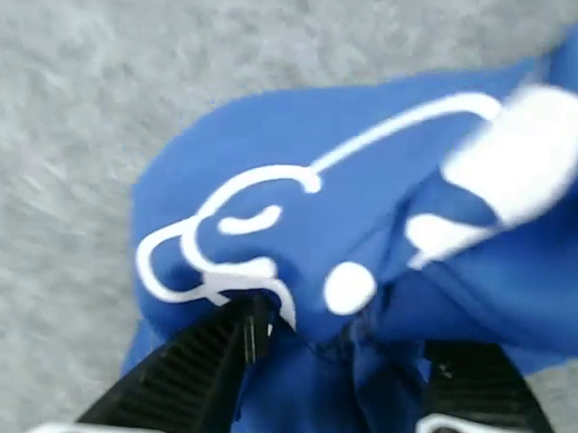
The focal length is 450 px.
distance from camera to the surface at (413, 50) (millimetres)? I'd say 128 millimetres.
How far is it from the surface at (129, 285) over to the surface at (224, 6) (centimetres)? The distance is about 8.6 centimetres.
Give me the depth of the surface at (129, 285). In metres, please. That's 0.140 metres.
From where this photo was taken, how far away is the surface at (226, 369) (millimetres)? About 96 millimetres from the camera.
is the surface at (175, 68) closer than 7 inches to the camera yep
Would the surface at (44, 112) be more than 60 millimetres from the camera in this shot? yep
